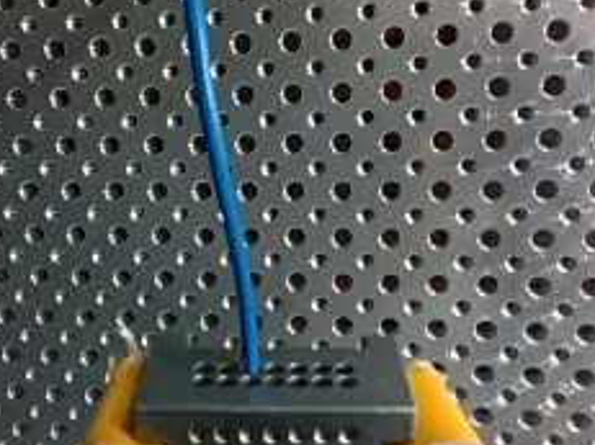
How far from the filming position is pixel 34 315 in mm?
359

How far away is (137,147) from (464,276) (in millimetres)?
149

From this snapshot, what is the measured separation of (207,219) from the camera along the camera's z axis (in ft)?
1.101

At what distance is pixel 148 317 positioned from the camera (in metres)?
0.351

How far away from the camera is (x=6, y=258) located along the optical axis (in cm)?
35.4

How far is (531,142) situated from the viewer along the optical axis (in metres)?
0.310

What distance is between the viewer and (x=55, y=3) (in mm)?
328

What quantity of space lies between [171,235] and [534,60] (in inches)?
6.45

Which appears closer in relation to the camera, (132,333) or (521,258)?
(521,258)

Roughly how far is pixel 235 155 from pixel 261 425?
0.747 feet

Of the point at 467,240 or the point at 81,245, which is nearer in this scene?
the point at 467,240

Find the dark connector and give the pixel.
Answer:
(276, 392)

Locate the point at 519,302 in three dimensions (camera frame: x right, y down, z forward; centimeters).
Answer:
(9.2, 3.3, 32.6)

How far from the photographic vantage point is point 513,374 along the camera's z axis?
33.3 cm

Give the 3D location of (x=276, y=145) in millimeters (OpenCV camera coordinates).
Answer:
(-9, -32, 325)

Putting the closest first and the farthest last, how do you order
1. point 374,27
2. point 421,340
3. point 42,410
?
1. point 374,27
2. point 421,340
3. point 42,410

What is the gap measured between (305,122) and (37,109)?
0.383 feet

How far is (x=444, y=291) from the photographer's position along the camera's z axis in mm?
331
